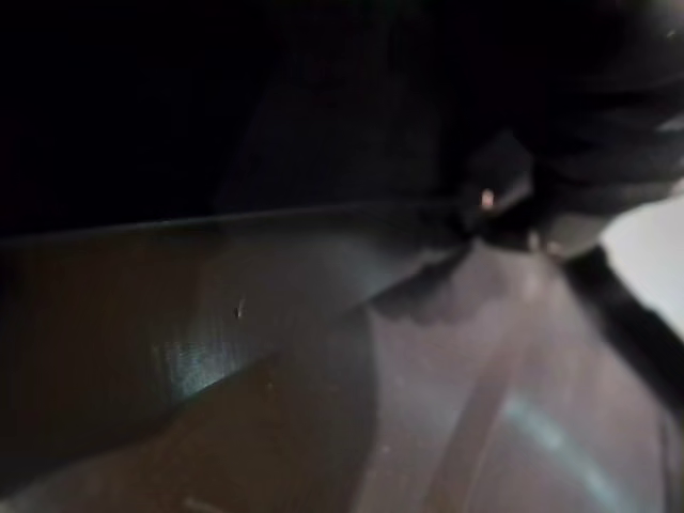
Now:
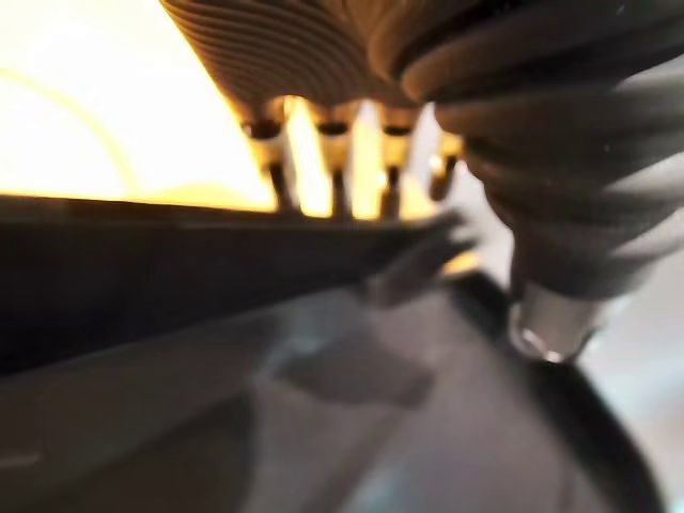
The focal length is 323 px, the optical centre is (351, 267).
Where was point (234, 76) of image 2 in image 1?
moved
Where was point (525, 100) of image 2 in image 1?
on the gripper
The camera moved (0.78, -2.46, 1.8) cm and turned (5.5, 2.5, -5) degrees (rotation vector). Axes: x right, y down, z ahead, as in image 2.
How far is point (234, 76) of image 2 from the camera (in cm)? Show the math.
Same point in image 1: it moved, so can't triangulate
Depth ≈ 6.5 cm
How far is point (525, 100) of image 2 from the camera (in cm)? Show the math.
Same point in image 1: it moves with the camera, so can't triangulate
Depth ≈ 4.5 cm
